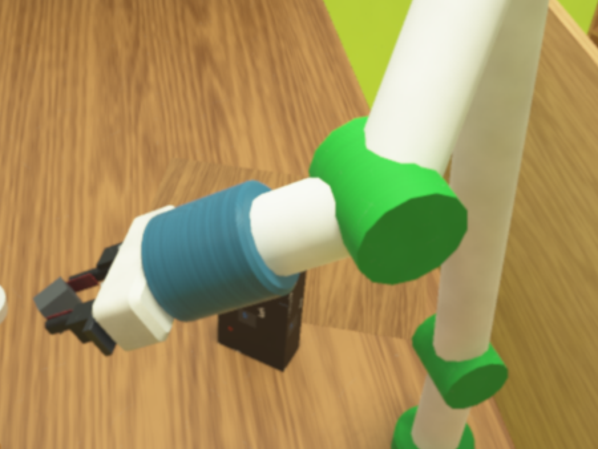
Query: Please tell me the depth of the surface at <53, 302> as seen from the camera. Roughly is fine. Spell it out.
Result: Fifty-three centimetres
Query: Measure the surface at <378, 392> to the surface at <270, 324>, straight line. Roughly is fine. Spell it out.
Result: Fourteen centimetres
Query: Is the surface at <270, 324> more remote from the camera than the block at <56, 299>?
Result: Yes
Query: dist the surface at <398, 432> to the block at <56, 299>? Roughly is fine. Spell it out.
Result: Forty-four centimetres
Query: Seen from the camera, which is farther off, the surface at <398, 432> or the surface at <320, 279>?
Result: The surface at <320, 279>
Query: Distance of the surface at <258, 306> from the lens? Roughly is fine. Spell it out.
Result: Eighty-nine centimetres
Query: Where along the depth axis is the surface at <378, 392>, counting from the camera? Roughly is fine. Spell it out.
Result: Ninety-three centimetres
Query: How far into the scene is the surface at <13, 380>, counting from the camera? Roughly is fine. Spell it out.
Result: Ninety-one centimetres
